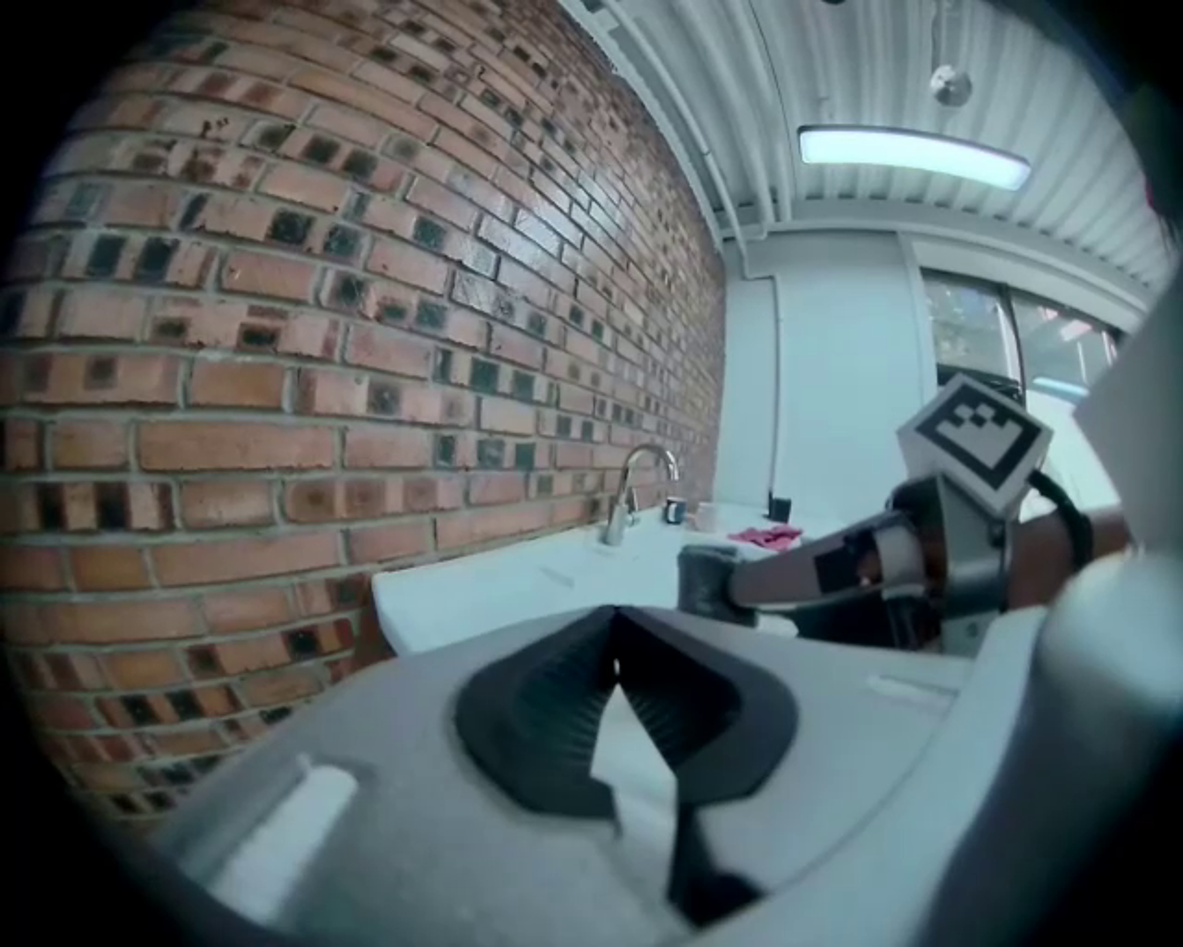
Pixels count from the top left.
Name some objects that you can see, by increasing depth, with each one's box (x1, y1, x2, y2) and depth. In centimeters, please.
- silver faucet: [603, 444, 680, 546], 66.0 cm
- pink cloth: [728, 525, 802, 551], 77.5 cm
- black cup: [664, 498, 688, 525], 94.4 cm
- black cup: [767, 494, 791, 523], 124.1 cm

